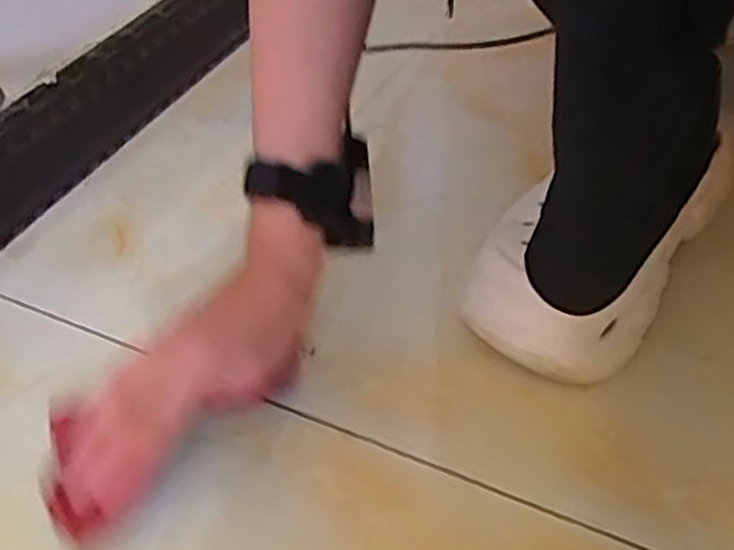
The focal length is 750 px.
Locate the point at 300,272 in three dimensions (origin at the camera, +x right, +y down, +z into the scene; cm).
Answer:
(-3.7, -0.2, 41.4)

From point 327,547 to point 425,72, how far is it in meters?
0.453

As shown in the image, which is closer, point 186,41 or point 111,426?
point 111,426

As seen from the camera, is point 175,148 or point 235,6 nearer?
point 175,148

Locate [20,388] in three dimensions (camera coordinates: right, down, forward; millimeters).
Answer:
(-217, 71, 459)

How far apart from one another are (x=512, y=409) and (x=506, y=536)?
7.6 centimetres

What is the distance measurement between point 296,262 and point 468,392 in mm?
132

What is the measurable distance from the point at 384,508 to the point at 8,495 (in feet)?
0.681

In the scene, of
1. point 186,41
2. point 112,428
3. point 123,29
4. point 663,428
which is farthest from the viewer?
point 186,41

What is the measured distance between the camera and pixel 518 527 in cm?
39.3

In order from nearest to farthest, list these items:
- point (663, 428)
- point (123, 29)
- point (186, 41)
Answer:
point (663, 428) → point (123, 29) → point (186, 41)

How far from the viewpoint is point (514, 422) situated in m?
0.436

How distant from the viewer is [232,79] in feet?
2.443

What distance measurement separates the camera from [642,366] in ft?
1.508

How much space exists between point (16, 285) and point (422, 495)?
0.329m

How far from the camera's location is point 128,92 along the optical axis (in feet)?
2.074

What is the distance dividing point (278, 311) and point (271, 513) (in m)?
0.106

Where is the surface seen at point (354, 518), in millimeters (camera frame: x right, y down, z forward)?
(-8, 126, 401)

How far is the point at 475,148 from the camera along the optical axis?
0.673 meters

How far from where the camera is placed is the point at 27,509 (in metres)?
0.404

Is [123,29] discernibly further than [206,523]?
Yes

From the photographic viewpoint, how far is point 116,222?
57.8 centimetres

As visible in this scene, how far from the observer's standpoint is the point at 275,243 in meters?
0.413
